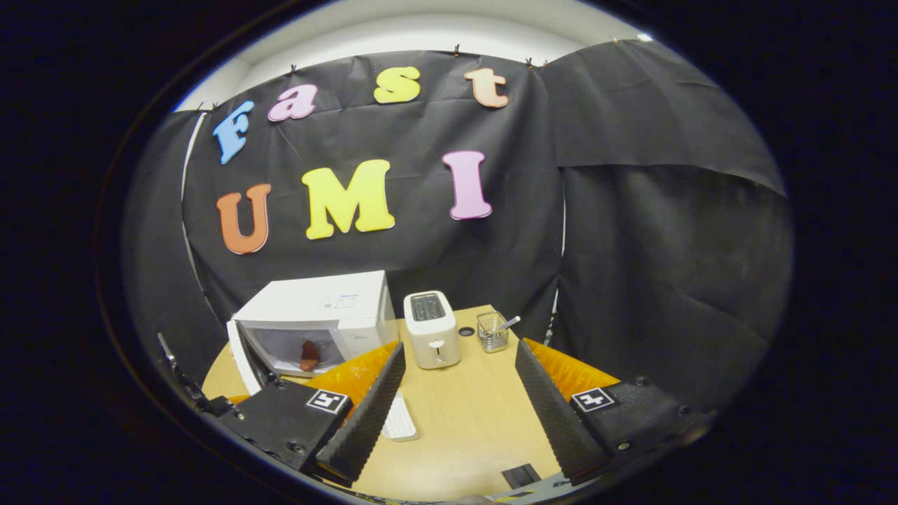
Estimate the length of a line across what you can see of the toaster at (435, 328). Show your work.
Physical size ≈ 11.9 cm
Edges: (408, 334), (456, 325)
Size in pixels = √((456 − 408)² + (334 − 325)²) = 49 px
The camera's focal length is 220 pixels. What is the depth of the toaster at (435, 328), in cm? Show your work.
Distance = focal length × physical size ÷ size in pixels = 220 × 11.9 ÷ 49 = 53.4 cm
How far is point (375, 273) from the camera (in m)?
0.644
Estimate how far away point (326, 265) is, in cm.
78.8
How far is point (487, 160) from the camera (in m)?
0.821
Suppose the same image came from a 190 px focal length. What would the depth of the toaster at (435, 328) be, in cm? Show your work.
Distance = focal length × physical size ÷ size in pixels = 190 × 11.9 ÷ 49 = 46.1 cm
